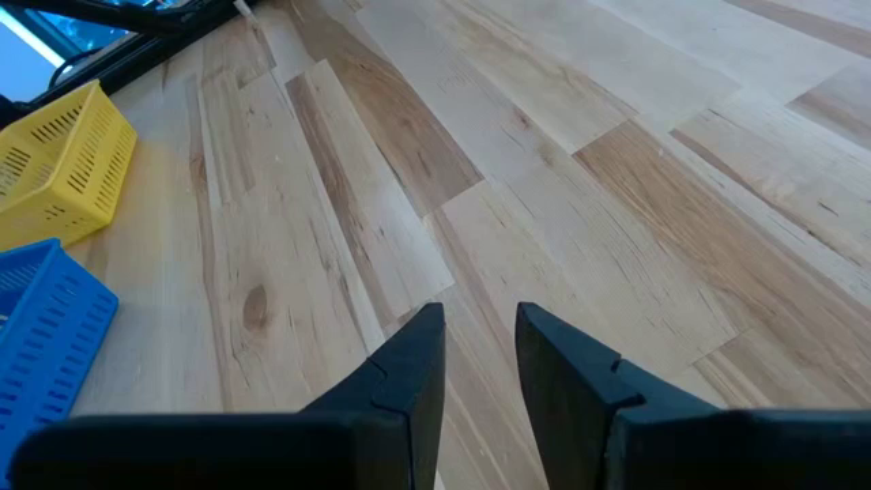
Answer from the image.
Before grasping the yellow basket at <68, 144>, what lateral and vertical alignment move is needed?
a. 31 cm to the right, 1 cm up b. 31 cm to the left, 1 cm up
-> b. 31 cm to the left, 1 cm up
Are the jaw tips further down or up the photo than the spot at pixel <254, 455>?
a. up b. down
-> a. up
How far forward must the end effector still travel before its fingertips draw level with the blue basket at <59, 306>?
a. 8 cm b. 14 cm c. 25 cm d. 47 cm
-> b. 14 cm
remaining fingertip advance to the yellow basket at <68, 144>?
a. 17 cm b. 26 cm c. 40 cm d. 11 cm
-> b. 26 cm
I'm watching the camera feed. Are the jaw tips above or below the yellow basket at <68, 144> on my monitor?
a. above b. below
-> b. below
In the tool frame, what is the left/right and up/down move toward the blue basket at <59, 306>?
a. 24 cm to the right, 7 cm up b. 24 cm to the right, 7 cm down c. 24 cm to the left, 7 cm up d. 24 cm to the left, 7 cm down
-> d. 24 cm to the left, 7 cm down
